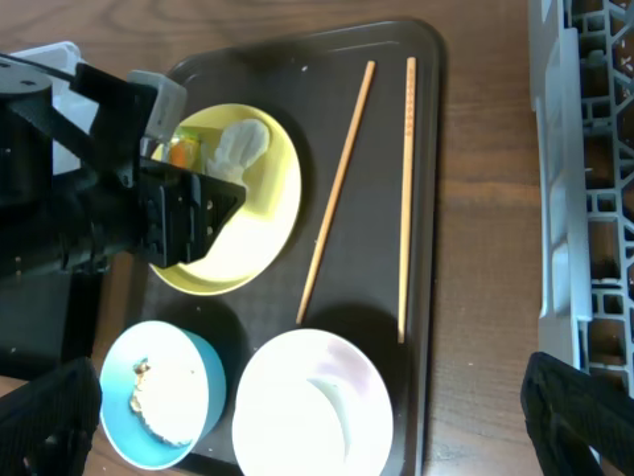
[request] How far in front of the tool tip does the white bowl @ (308, 356) sit along the approach axis, ignoring sideways offset? Answer in a sentence.
[reply] Counting only the direction the gripper points, the white bowl @ (308, 356) is ahead of the jaw tips by 18 cm.
